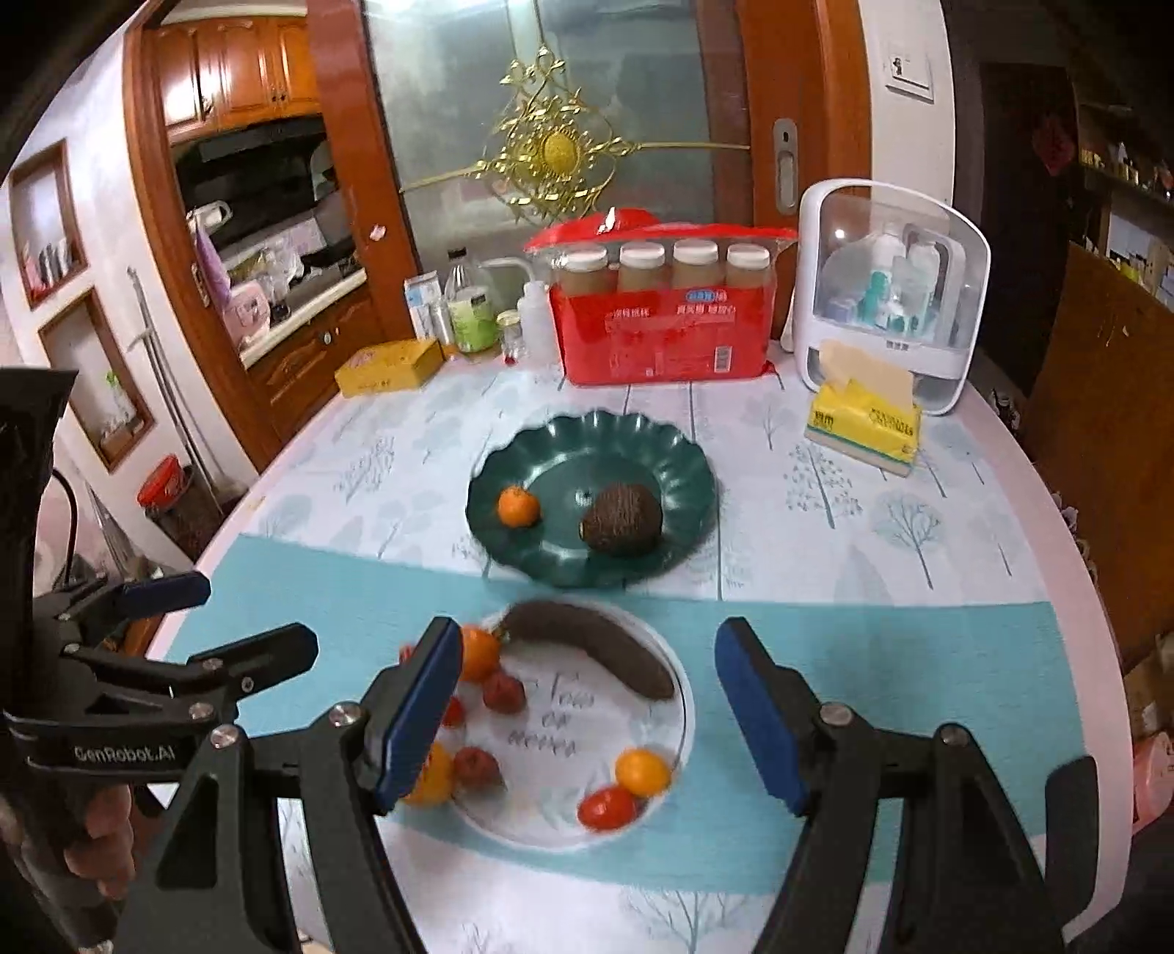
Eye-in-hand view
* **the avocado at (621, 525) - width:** 6.6 cm
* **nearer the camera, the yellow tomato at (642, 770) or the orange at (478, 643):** the yellow tomato
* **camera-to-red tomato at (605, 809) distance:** 22.4 cm
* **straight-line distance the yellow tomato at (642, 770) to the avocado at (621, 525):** 18.8 cm
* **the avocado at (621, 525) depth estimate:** 35.8 cm
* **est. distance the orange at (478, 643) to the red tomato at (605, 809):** 14.9 cm
